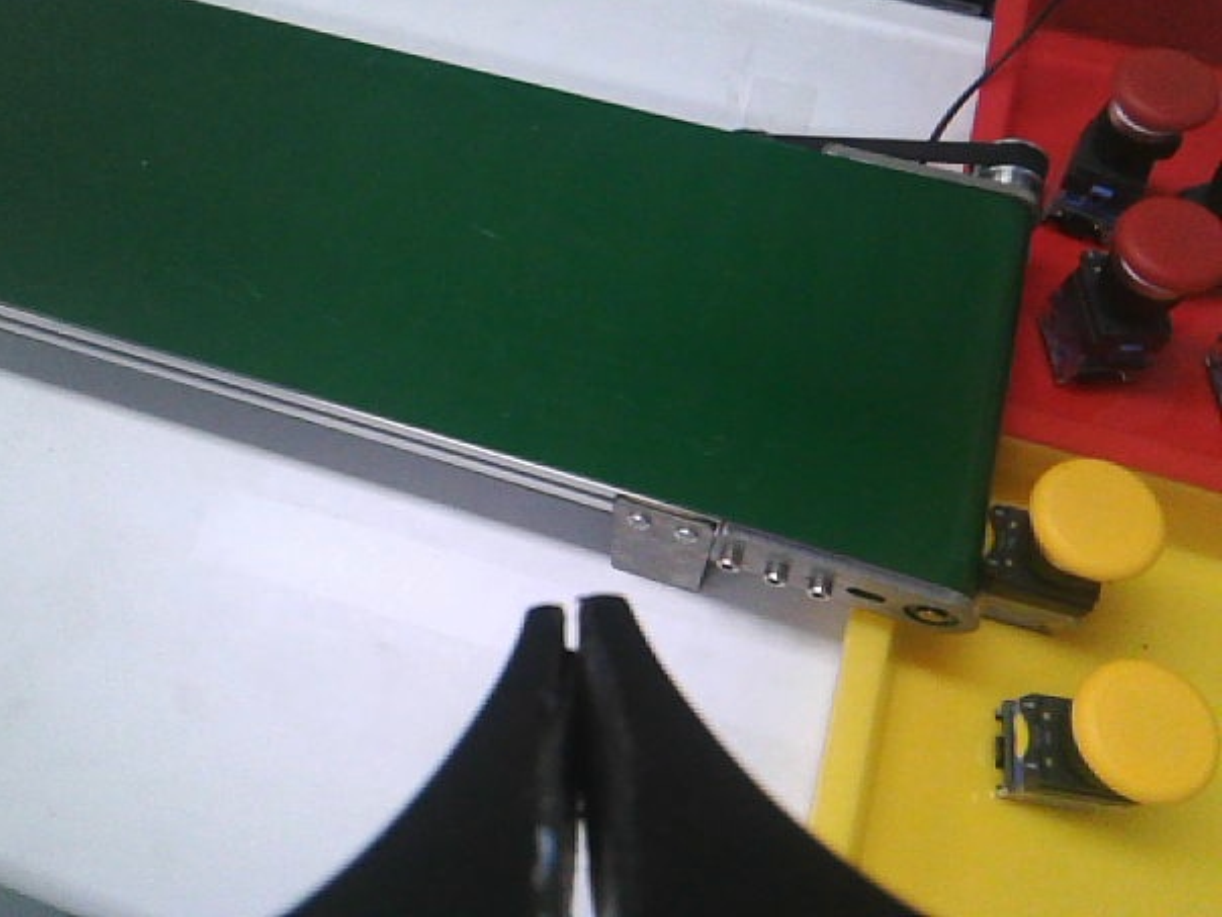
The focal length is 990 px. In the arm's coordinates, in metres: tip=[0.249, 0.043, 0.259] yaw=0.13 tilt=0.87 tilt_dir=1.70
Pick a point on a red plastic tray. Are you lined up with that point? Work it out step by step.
Red plastic tray: at (1156, 426)
Going straight down, the gripper lands at: (593, 868)
Error right in the picture ≈ 0.222 m
Error up in the picture ≈ 0.153 m
Picture right, in the arm's axes = (cos(yaw), sin(yaw)) = (cos(0.13), sin(0.13)) = (0.992, 0.130)
Picture up, in the arm's axes = (-sin(yaw), cos(yaw)) = (-0.130, 0.992)
Move = error right × picture right + error up × picture up = 0.222 × (0.992, 0.130) + 0.153 × (-0.130, 0.992) = (0.200, 0.181) m
Target = tip + move = (0.249, 0.043) + (0.200, 0.181) = (0.449, 0.224) m
Length of the move = √(0.200² + 0.181²) = 0.270 m
Lined up (within 0.02 m)? 0.270 ≥ 0.02, so no
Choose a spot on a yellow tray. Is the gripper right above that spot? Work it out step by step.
Yellow tray: at (909, 806)
Going straight down, the gripper lands at: (593, 868)
Error right in the picture ≈ 0.105 m
Error up in the picture ≈ 0.018 m
Picture right, in the arm's axes = (cos(yaw), sin(yaw)) = (cos(0.13), sin(0.13)) = (0.992, 0.130)
Picture up, in the arm's axes = (-sin(yaw), cos(yaw)) = (-0.130, 0.992)
Move = error right × picture right + error up × picture up = 0.105 × (0.992, 0.130) + 0.018 × (-0.130, 0.992) = (0.102, 0.032) m
Target = tip + move = (0.249, 0.043) + (0.102, 0.032) = (0.351, 0.075) m
Length of the move = √(0.102² + 0.032²) = 0.107 m
Lined up (within 0.02 m)? 0.107 ≥ 0.02, so no
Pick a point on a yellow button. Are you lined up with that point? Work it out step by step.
Yellow button: at (1144, 725)
Going straight down, the gripper lands at: (593, 868)
Error right in the picture ≈ 0.149 m
Error up in the picture ≈ 0.027 m
Picture right, in the arm's axes = (cos(yaw), sin(yaw)) = (cos(0.13), sin(0.13)) = (0.992, 0.130)
Picture up, in the arm's axes = (-sin(yaw), cos(yaw)) = (-0.130, 0.992)
Move = error right × picture right + error up × picture up = 0.149 × (0.992, 0.130) + 0.027 × (-0.130, 0.992) = (0.144, 0.046) m
Target = tip + move = (0.249, 0.043) + (0.144, 0.046) = (0.393, 0.089) m
Length of the move = √(0.144² + 0.046²) = 0.151 m
Lined up (within 0.02 m)? 0.151 ≥ 0.02, so no
